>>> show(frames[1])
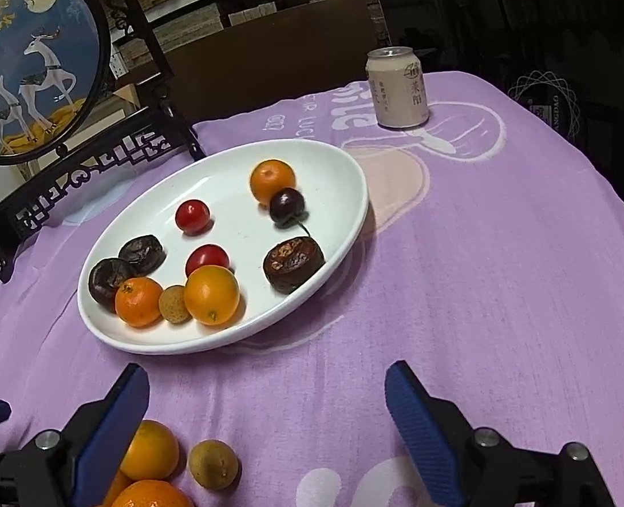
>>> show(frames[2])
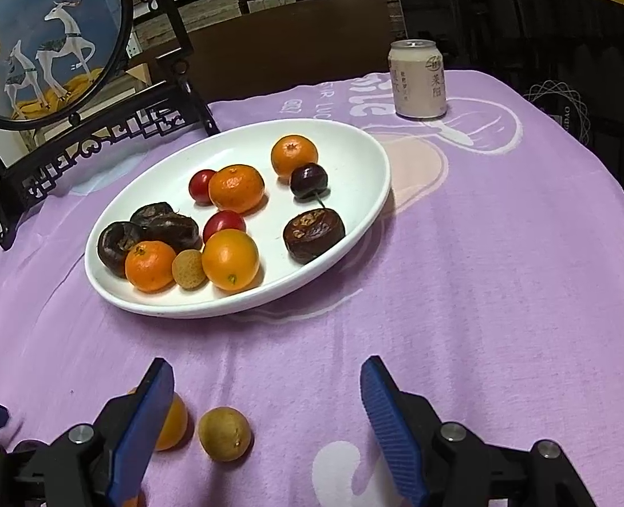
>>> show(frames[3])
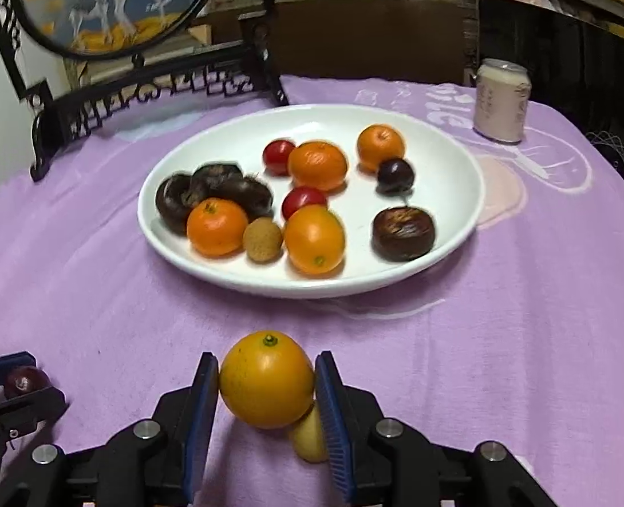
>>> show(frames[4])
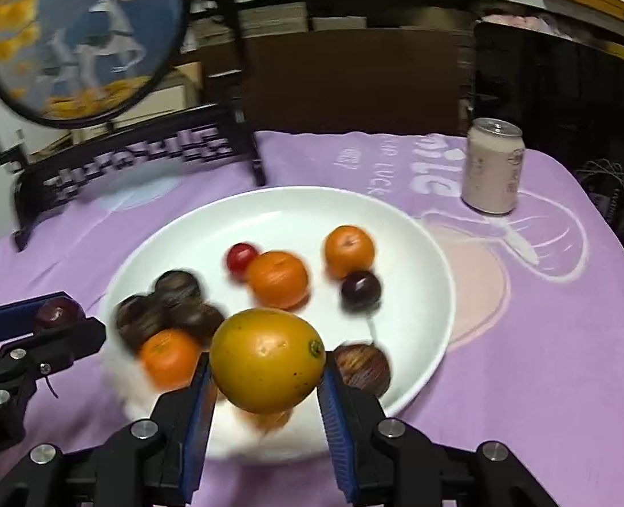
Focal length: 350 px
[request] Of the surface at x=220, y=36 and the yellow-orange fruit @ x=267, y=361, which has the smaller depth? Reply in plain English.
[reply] Pretty sure it's the yellow-orange fruit @ x=267, y=361.
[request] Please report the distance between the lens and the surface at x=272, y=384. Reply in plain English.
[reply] That's 9.5 cm.
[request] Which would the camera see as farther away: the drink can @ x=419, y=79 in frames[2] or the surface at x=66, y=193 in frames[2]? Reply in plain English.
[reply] Looks like the surface at x=66, y=193 in frames[2].
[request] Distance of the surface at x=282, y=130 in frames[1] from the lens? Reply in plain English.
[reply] I'd estimate 46.7 cm.
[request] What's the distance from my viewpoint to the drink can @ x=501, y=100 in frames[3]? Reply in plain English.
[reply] About 32.2 cm.
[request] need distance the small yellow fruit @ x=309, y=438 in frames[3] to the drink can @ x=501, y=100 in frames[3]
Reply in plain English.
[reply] Around 37.7 cm, point to point.
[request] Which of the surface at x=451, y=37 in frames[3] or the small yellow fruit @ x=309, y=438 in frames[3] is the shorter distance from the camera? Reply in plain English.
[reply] The small yellow fruit @ x=309, y=438 in frames[3], by the look of it.
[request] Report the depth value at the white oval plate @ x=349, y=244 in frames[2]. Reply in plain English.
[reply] The depth is 19.3 cm.
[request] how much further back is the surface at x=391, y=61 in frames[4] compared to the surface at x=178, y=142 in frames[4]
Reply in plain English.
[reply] That's about 45.9 cm.
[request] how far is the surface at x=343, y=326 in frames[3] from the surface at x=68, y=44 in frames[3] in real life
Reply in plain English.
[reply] Estimated: 50.9 cm.
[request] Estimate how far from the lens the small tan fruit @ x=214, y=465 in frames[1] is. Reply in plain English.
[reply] Estimated at 14.0 cm.
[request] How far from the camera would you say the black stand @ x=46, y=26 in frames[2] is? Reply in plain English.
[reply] Roughly 30.4 cm.
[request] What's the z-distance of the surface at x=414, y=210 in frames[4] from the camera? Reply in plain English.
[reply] Close to 35.5 cm.
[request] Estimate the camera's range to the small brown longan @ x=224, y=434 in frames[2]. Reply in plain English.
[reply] That's 13.8 cm.
